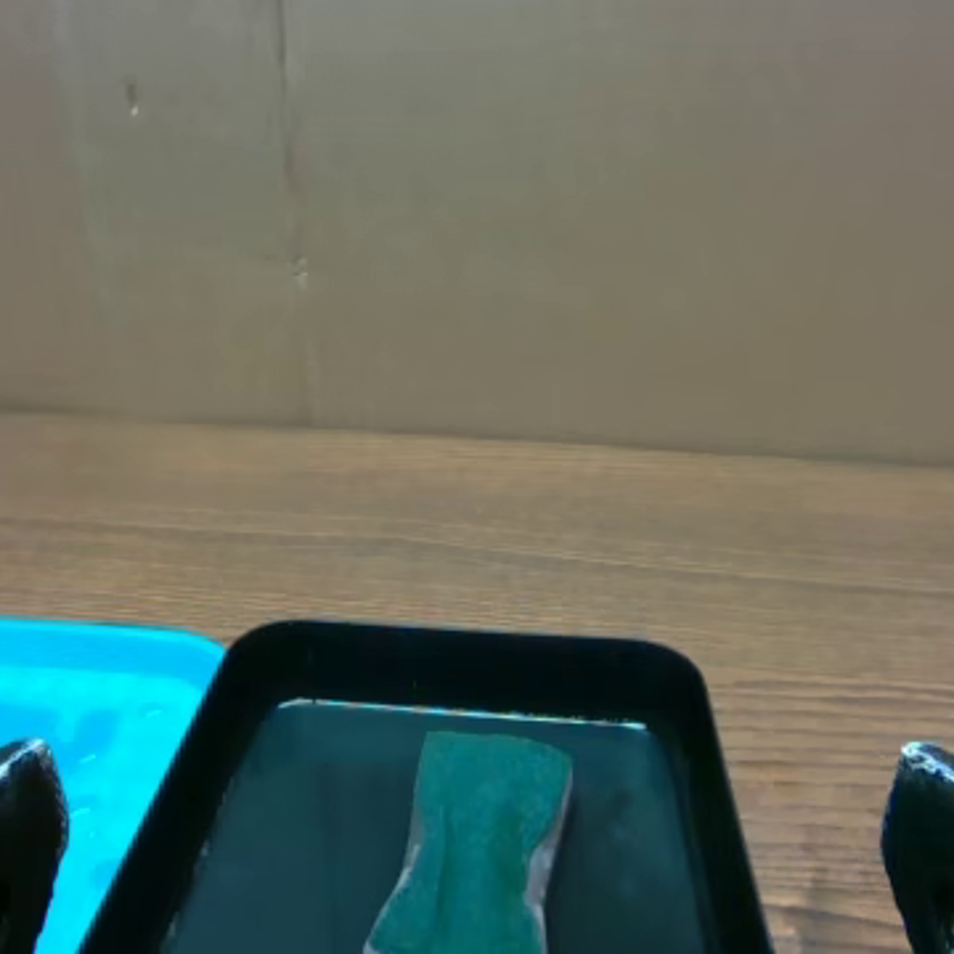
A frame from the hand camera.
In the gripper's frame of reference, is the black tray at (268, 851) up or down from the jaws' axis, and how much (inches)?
6.8 inches down
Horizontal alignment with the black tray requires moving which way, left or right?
left
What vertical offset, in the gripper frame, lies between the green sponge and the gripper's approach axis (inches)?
5.8 inches down
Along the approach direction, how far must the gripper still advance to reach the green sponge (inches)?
~5.7 inches
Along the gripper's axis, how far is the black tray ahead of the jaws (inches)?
~5.7 inches
